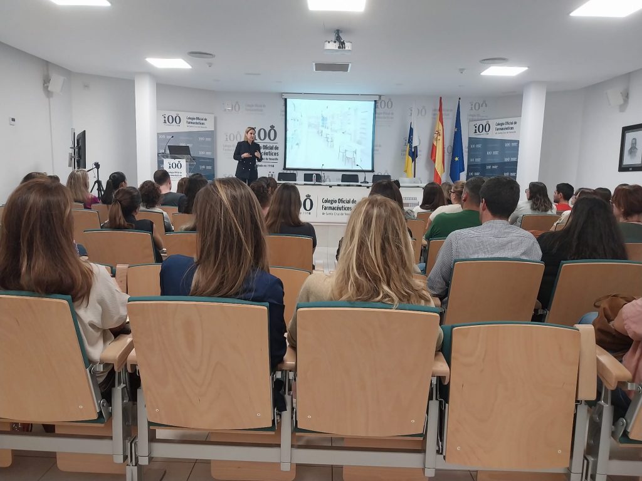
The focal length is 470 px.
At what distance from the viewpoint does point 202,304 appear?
1401 millimetres

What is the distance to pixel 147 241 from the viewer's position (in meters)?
3.16

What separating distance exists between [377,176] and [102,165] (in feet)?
18.9

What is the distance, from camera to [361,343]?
4.66 feet

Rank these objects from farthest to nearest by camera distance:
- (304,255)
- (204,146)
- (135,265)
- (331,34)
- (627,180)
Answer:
1. (204,146)
2. (627,180)
3. (331,34)
4. (304,255)
5. (135,265)

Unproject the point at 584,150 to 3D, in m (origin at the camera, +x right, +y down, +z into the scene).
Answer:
(5.64, -1.92, 10.08)

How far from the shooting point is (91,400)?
5.17ft

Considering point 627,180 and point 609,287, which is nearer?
point 609,287

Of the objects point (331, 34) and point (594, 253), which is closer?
point (594, 253)

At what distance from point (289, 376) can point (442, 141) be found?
9.92m

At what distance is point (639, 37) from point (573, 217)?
16.3 feet

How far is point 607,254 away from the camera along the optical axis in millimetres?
2488

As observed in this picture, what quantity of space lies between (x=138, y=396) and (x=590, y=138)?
35.0ft

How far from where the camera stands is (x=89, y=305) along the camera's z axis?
166 centimetres

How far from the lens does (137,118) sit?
9.01 m

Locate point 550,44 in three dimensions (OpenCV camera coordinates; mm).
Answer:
(3073, -2629, 6305)

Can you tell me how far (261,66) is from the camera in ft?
26.7

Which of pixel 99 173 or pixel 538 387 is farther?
pixel 99 173

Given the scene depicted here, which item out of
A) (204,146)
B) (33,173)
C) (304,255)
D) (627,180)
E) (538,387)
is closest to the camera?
(538,387)

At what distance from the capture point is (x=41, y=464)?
6.50 feet

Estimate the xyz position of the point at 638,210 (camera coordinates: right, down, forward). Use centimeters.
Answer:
(231, -22, 342)

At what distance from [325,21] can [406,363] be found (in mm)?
5124

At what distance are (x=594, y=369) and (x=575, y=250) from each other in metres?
1.26
